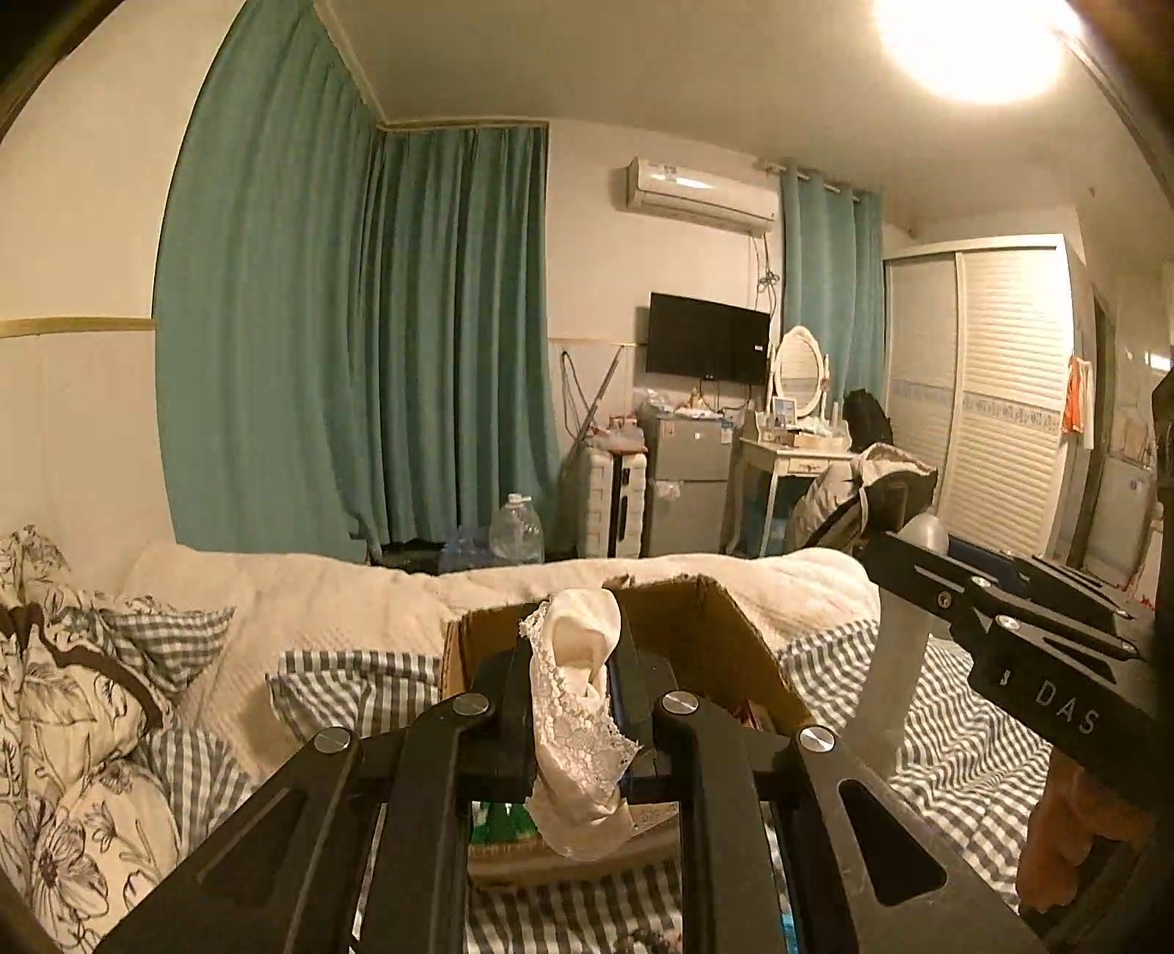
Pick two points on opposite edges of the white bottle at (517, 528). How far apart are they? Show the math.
True size: about 23.0 cm
Edges: (489, 530), (541, 527)
Apparent size = sqrt((541 - 489)^2 + (530 - 527)^2) = 52 px
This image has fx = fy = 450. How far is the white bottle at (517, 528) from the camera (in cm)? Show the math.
Distance from the camera = focal length * true size / apparent size = 450 * 23.0 / 52 = 199.0 cm
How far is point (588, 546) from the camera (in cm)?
207.7
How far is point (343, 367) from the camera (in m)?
1.718
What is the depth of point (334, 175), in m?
1.307
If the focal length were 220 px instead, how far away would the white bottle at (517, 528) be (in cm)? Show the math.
Distance from the camera = focal length * true size / apparent size = 220 * 23.0 / 52 = 97.3 cm
